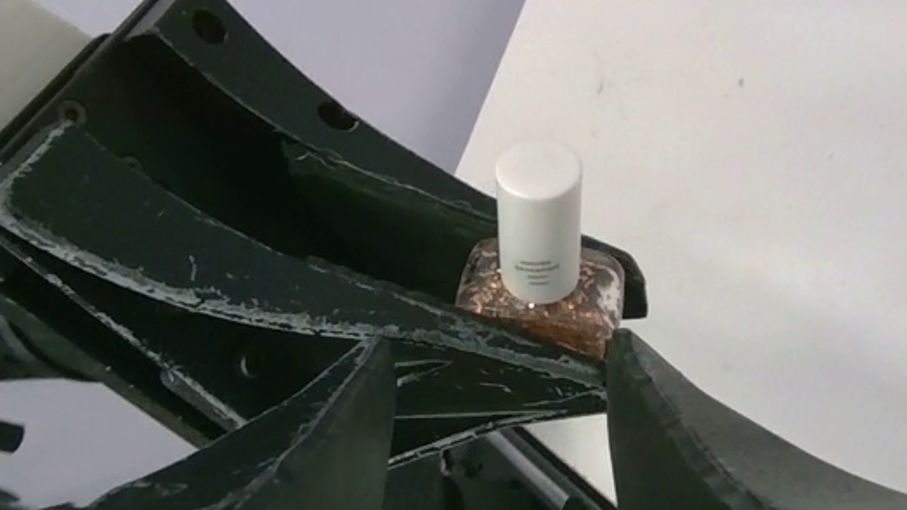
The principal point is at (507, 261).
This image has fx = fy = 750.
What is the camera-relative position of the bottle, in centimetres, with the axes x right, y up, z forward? 0.6, -0.4, 14.4
